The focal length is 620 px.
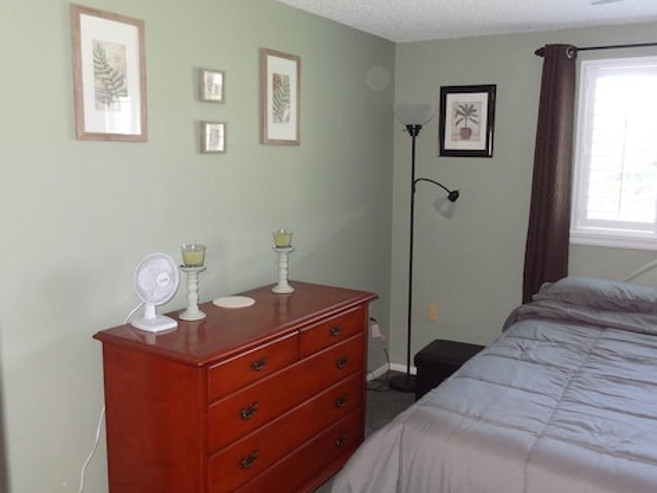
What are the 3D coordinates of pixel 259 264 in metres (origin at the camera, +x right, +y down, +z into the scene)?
(-0.37, 0.10, 3.29)

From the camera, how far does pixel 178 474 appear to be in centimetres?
224

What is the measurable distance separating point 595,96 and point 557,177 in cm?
56

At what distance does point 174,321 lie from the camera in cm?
249

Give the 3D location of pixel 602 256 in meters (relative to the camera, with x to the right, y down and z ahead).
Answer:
(1.74, 0.06, 3.84)

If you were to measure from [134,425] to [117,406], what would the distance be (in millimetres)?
106

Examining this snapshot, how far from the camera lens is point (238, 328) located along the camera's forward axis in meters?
2.47

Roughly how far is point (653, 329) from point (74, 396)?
262 cm

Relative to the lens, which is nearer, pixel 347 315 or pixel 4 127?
pixel 4 127

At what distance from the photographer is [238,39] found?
9.91 ft

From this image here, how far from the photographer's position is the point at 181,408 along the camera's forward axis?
2.19 metres

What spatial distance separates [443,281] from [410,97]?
1333 mm

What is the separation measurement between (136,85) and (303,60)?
1.21m

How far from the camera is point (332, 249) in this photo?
3.92 meters

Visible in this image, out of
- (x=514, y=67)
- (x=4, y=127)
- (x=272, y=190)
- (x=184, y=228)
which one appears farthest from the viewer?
(x=514, y=67)

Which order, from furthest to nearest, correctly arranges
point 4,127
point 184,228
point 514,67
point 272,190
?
point 514,67 > point 272,190 > point 184,228 > point 4,127

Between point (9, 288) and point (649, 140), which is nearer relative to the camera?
point (9, 288)

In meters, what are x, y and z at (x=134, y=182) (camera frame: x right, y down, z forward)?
(-0.80, -0.26, 2.58)

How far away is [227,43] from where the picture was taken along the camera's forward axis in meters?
2.96

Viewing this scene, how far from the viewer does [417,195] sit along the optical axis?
442cm

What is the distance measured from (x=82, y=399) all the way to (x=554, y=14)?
10.2 ft

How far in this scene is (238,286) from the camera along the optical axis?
3.15 meters

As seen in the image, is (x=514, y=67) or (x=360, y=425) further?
(x=514, y=67)
